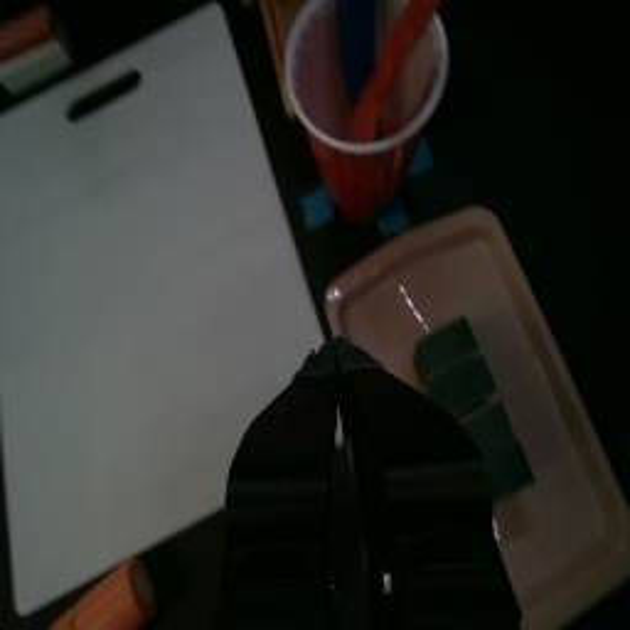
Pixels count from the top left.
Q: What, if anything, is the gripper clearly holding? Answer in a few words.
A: Nothing clearly visible
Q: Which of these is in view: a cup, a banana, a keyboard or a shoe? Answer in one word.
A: Cup
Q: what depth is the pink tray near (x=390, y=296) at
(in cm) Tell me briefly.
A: I'd say 30.0cm.
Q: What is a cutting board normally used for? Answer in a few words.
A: Chopping food on
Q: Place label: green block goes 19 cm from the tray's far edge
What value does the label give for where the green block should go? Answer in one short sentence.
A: The label gives 19 cm.
